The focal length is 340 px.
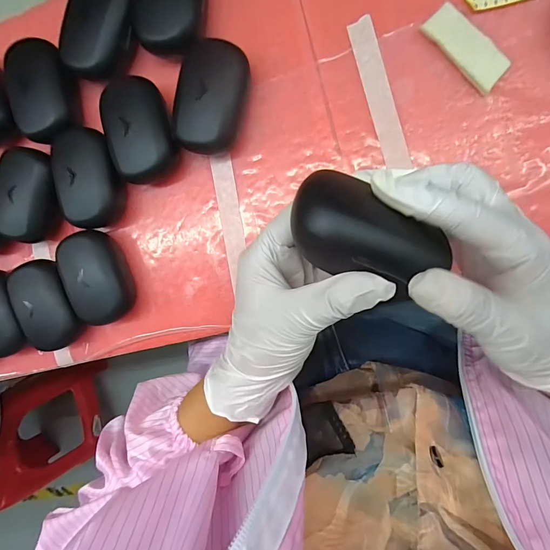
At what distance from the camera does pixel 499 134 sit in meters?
0.256

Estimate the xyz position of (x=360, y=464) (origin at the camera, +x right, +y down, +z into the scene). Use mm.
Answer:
(45, 101, 179)

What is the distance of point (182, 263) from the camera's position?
0.316 m

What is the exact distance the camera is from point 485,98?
0.837ft

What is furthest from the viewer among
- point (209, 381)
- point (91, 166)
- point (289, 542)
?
point (91, 166)

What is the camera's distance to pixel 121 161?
0.279 meters

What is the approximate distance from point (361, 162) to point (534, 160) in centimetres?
12.7

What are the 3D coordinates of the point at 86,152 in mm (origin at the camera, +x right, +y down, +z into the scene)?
(-164, -106, 292)

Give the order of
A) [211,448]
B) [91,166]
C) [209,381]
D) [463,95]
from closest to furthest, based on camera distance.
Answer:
[211,448], [209,381], [463,95], [91,166]

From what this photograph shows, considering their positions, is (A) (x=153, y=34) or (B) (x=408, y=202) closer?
(B) (x=408, y=202)

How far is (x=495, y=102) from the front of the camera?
0.255 metres

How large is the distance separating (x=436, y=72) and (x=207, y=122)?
183mm

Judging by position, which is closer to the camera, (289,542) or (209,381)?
(289,542)

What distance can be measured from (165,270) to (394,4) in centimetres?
29.4

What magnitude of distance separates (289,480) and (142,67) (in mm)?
338

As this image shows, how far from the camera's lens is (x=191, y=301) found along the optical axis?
31.7 centimetres

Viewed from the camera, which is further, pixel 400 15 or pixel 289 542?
pixel 400 15

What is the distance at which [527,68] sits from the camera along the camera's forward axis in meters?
0.248

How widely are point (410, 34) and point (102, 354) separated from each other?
395 millimetres

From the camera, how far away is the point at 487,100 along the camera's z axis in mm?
255

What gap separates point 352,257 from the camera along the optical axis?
0.152 meters

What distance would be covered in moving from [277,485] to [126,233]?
0.871 ft

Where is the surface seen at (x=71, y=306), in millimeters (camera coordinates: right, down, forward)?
(-188, 29, 311)
